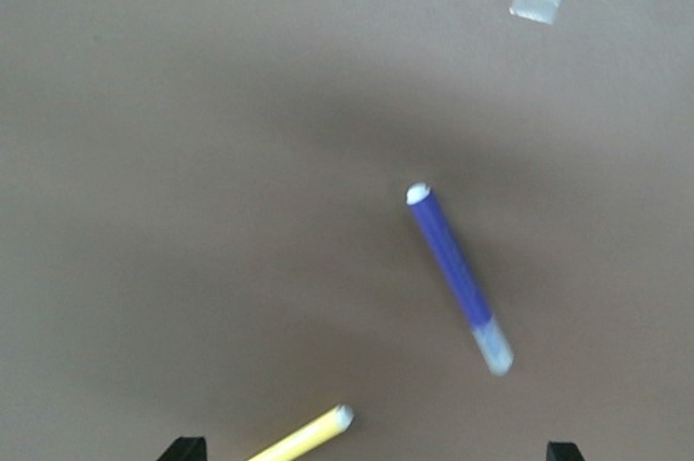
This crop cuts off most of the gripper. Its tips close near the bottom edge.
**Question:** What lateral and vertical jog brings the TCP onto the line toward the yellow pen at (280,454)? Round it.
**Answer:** left: 9 centimetres, down: 11 centimetres

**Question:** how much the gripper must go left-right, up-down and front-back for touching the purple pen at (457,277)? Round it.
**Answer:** right: 4 centimetres, up: 2 centimetres, forward: 19 centimetres

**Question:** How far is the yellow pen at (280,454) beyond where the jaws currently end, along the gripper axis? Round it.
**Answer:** 23 centimetres

